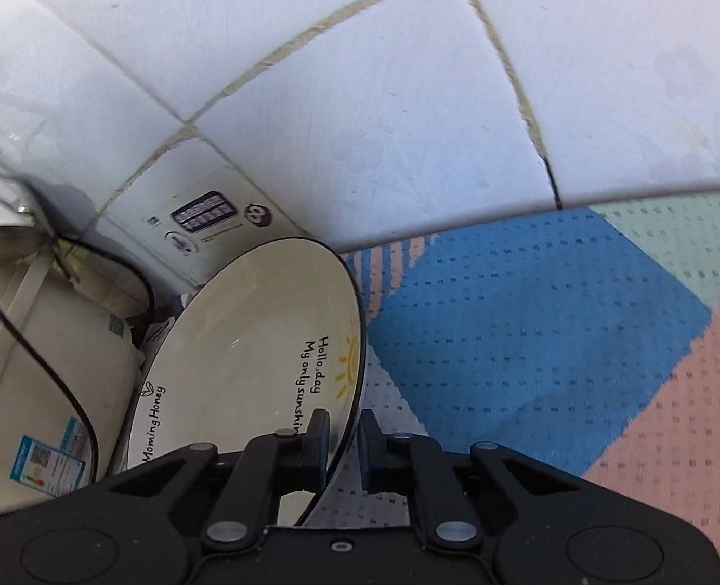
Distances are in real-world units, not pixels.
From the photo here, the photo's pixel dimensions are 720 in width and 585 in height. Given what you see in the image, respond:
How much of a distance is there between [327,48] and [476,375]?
0.474 feet

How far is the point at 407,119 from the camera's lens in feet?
0.51

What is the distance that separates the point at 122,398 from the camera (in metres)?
0.30

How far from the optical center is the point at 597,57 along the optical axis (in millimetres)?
103

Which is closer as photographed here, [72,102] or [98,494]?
[98,494]

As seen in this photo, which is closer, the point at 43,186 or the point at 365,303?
the point at 365,303

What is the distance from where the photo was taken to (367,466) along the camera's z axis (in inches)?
3.56

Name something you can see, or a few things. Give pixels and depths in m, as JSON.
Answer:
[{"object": "tiled wall", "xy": [398, 101], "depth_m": 0.149}, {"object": "patterned worktop mat", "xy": [528, 335], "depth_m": 0.143}]

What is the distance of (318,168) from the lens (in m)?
0.19

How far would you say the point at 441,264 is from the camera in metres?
0.18

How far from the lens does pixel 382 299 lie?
0.651 ft

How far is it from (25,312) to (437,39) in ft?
1.09

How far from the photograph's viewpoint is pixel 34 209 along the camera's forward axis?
0.24 metres

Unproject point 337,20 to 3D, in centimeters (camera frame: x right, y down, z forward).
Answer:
(-0.7, -10.5, 12.1)

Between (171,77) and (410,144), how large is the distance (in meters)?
0.12

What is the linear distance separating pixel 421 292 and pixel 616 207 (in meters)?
0.10

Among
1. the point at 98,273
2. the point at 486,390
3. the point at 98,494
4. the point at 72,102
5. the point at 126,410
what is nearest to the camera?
the point at 98,494

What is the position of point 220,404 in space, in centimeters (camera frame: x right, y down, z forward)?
(-7.8, 6.1, 19.9)
